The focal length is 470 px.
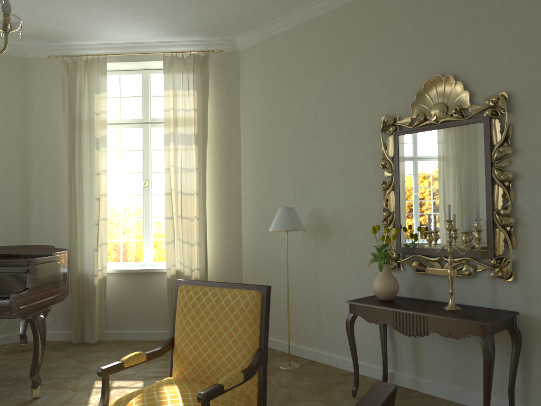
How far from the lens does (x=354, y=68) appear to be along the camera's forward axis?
4.41 m

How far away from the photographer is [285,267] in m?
5.09

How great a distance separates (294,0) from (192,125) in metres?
1.84

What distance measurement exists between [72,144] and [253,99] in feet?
7.32

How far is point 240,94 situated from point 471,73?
287 centimetres

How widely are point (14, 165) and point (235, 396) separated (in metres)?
4.69

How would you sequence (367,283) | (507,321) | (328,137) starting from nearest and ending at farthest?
1. (507,321)
2. (367,283)
3. (328,137)

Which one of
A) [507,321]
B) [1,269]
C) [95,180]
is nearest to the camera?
[507,321]

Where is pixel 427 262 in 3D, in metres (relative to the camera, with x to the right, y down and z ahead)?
(1.29, 0.49, 3.85)

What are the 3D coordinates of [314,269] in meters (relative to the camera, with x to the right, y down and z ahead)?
(0.45, 0.68, 4.77)

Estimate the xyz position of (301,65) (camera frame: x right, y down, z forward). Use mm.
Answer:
(326, -1444, 4935)

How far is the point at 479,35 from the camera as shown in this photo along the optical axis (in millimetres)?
3543

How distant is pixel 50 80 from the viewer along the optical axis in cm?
583

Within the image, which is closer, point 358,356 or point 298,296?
point 358,356

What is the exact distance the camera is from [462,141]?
3.58 m

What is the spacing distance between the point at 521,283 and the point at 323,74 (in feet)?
8.65

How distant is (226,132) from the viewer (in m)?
5.70

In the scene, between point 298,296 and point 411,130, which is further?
point 298,296

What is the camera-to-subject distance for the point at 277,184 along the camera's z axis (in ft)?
17.0

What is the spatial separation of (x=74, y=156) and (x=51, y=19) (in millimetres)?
1526

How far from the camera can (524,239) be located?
3.30 m

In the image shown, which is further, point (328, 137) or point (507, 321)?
point (328, 137)

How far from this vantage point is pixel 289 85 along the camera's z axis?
507 centimetres
